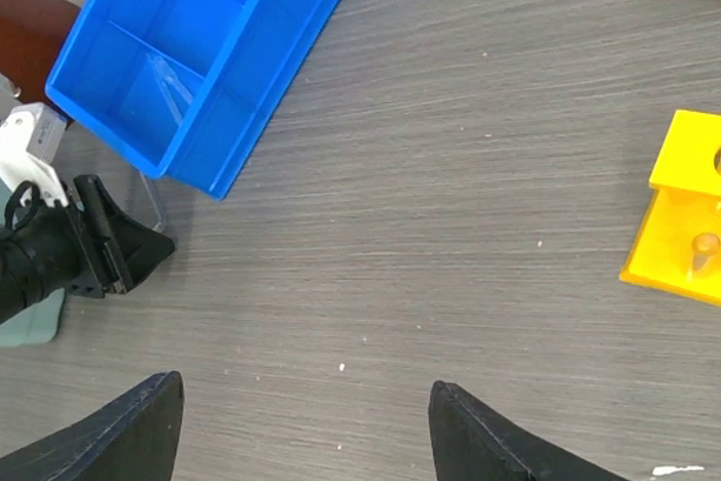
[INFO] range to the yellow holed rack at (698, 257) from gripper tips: 25.1 centimetres.
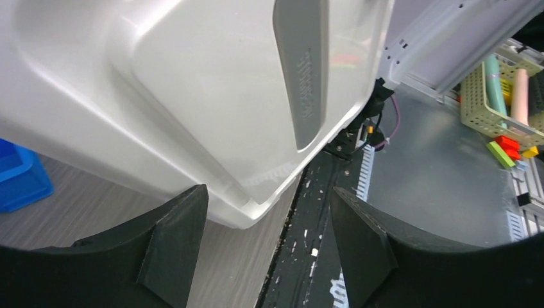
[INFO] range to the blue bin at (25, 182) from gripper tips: 36.0 centimetres.
